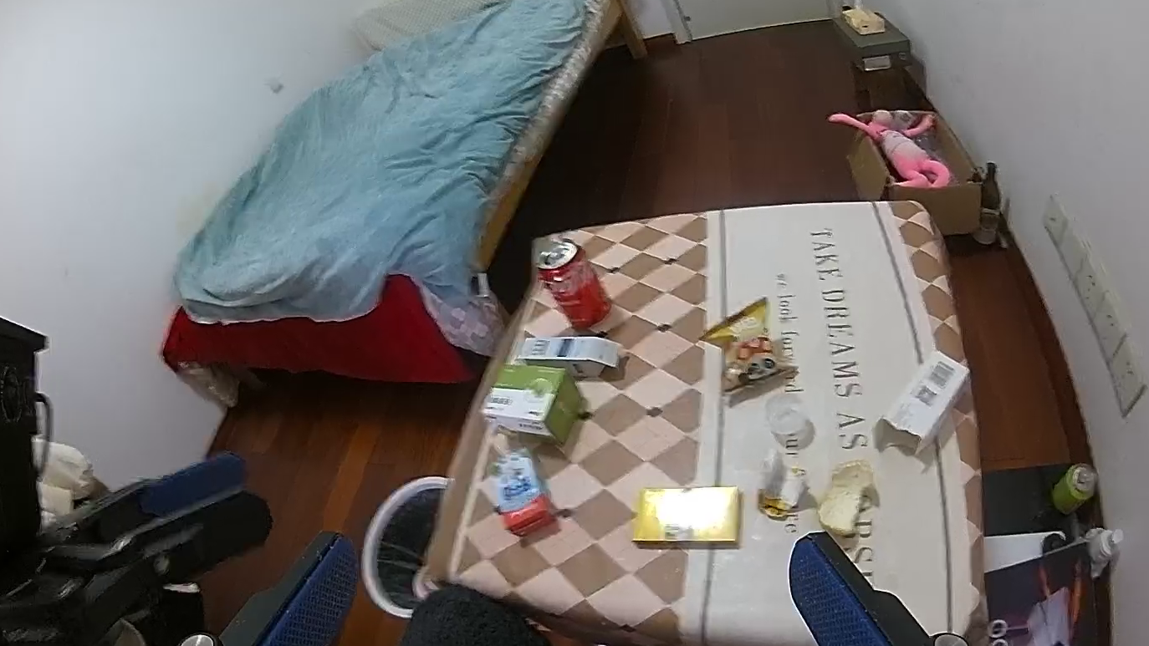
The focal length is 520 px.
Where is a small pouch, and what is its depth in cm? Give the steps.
Pixel: (521, 486)
Edges: (496, 504), (542, 481)
Apparent span = sqrt((542 - 496)^2 + (504 - 481)^2) = 51 px
True span: about 5.9 cm
Depth = focal length * true span / apparent span = 520 * 5.9 / 51 = 60.2 cm
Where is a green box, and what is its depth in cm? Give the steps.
Pixel: (532, 400)
Edges: (493, 384), (580, 416)
Apparent span = sqrt((580 - 493)^2 + (416 - 384)^2) = 93 px
True span: about 11.2 cm
Depth = focal length * true span / apparent span = 520 * 11.2 / 93 = 62.6 cm
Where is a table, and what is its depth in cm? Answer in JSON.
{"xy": [751, 603], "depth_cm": 45.1}
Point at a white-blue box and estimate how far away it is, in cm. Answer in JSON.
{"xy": [569, 353], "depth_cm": 62.1}
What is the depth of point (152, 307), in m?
1.50
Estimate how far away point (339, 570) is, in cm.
11.6
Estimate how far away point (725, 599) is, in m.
0.46
